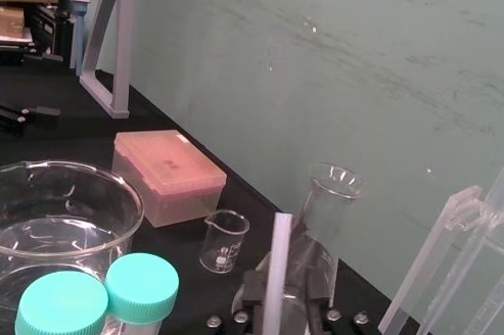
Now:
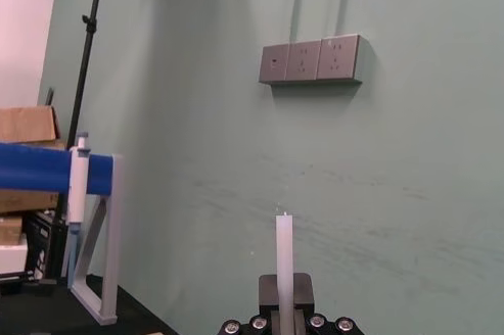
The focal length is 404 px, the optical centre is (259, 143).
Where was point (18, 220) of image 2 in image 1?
[20, 11]
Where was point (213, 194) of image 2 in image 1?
[233, 1]
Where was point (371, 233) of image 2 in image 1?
[411, 60]
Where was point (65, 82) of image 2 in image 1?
out of view
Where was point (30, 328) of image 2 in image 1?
[39, 111]
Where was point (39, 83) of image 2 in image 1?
out of view
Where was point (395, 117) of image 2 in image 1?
out of view
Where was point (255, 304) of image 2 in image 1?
[267, 121]
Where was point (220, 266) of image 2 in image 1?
[234, 79]
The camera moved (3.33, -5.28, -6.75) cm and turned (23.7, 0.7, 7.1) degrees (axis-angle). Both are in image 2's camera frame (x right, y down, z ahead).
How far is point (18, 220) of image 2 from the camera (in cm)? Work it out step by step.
Match in image 1: (20, 11)
Lens distortion: small
Corrected for the turn = (20, 11) rotated by (-23.7, -0.7, -7.1) degrees = (17, 212)
Disparity in y = 212 - 220 = -8 px, too small to triangulate
Estimated depth ≈ 165.9 cm
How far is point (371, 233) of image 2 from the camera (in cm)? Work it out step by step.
Match in image 1: (411, 60)
Lens distortion: small
Corrected for the turn = (411, 60) rotated by (-23.7, -0.7, -7.1) degrees = (403, 211)
Disparity in x = 403 - 371 = 32 px
Pixels from centre = 403 - 259 = 144 px
Depth = (focal length × move right - pixels from centre × move ahead) / disparity = (404 × 3.33 - 144 × (-6.75)) / 32 = (1345.32 - (-972)) / 32 = 2317.32 / 32 = 72.4 cm
